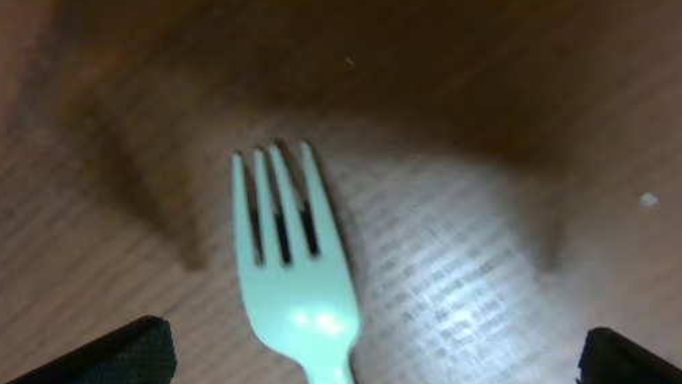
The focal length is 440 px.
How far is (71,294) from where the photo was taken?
120 millimetres

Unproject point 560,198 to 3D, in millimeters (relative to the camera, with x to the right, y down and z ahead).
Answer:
(51, 1, 99)

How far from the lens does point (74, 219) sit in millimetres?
111

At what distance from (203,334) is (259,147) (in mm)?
57

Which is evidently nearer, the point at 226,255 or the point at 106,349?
the point at 106,349

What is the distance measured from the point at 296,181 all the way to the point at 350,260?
0.95 inches

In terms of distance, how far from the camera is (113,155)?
0.338 ft

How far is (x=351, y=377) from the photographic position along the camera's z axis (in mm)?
121

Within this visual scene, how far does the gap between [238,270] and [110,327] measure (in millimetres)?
48

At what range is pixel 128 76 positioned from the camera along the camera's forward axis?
0.314 ft

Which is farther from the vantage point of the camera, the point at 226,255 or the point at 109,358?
the point at 226,255

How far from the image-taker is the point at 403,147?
97 millimetres

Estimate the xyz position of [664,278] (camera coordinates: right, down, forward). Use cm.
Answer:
(8.2, 2.2, 10.5)

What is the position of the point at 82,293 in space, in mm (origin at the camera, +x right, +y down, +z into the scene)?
(-67, 27, 120)

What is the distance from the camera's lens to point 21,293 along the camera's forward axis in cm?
12.1

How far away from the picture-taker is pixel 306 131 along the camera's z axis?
0.10m

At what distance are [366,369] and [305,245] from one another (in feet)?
0.15

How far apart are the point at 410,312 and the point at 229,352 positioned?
5.2 cm

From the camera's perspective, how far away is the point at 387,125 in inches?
3.75

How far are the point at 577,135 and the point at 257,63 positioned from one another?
7.0cm
